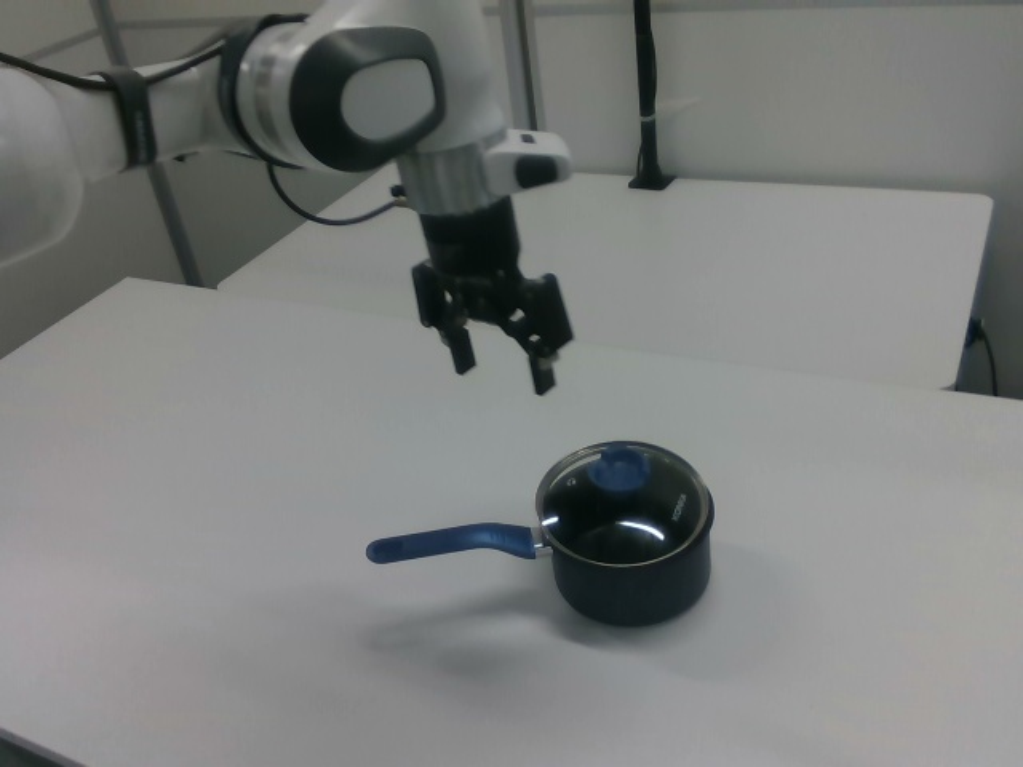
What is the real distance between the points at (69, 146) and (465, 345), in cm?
39.2
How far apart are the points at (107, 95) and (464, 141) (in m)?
0.239
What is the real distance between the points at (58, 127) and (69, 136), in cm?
1.1
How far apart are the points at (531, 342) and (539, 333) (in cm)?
1.7
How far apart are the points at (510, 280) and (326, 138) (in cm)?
19.8
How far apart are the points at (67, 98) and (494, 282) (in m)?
0.324
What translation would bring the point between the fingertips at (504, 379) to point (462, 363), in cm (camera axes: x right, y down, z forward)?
-3.7, -1.4, 2.0
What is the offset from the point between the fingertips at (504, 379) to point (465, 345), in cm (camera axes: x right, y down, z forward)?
-3.4, -3.0, 1.9
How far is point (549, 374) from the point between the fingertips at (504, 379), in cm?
6.0
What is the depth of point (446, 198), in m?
0.712
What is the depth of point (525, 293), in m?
0.745
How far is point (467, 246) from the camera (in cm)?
73.7
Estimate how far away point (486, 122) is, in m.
0.700
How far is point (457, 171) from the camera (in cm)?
70.1
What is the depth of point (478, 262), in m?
0.743
